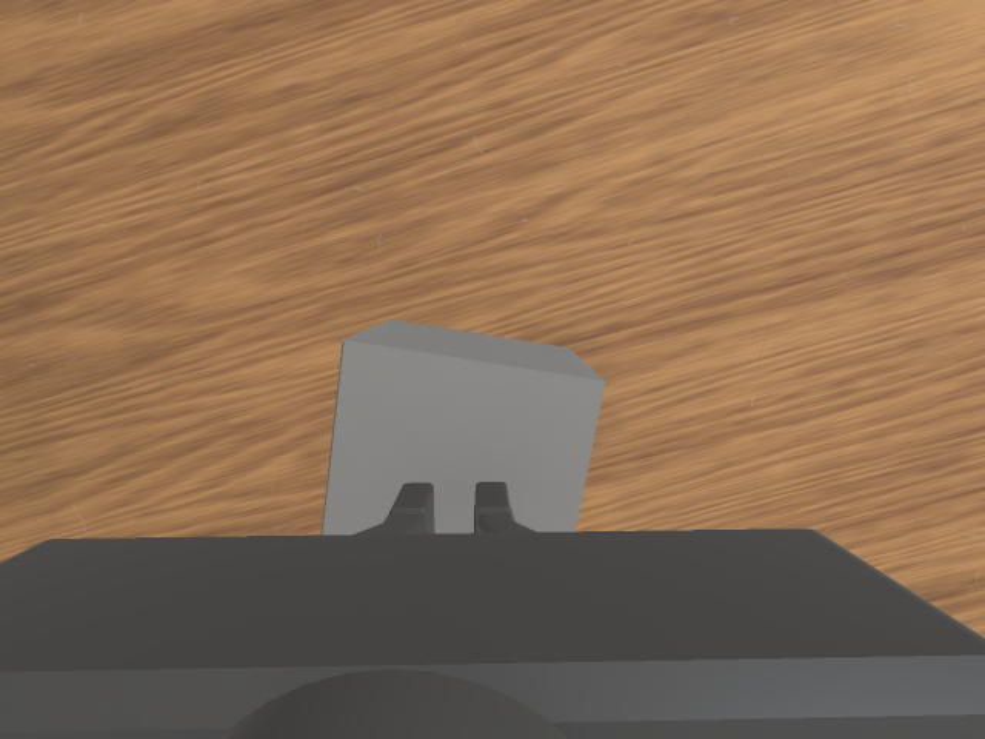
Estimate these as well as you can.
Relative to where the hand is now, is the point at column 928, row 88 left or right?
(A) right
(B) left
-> (A)
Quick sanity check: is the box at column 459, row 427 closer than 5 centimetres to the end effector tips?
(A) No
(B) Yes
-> (B)
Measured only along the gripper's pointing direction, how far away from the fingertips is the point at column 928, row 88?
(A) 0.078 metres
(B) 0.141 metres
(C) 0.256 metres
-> (A)
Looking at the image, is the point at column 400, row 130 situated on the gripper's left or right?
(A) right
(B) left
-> (B)
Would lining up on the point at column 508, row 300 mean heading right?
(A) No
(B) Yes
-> (B)
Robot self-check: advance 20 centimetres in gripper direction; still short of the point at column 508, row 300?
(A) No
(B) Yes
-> (A)
